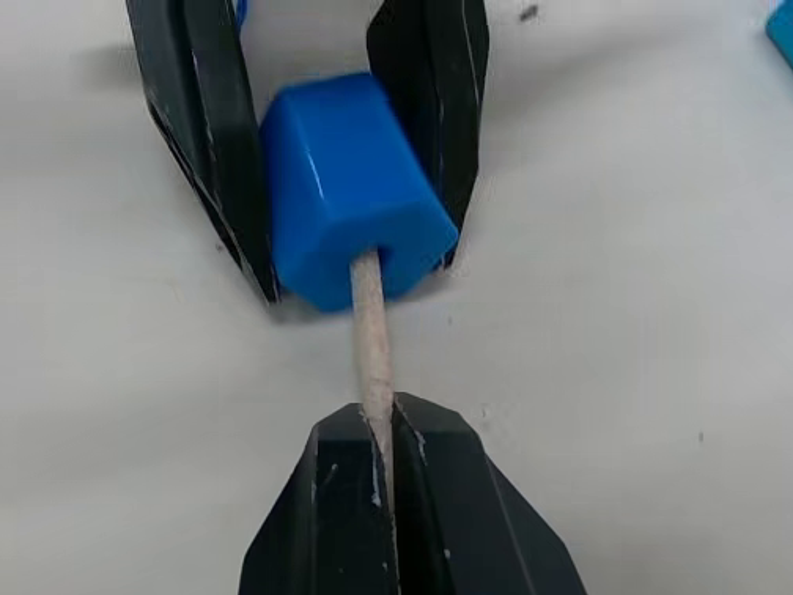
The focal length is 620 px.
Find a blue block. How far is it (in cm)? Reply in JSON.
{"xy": [353, 192], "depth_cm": 9.8}
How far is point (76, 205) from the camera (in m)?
0.128
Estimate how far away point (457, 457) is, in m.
0.074
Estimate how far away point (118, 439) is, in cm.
10.7
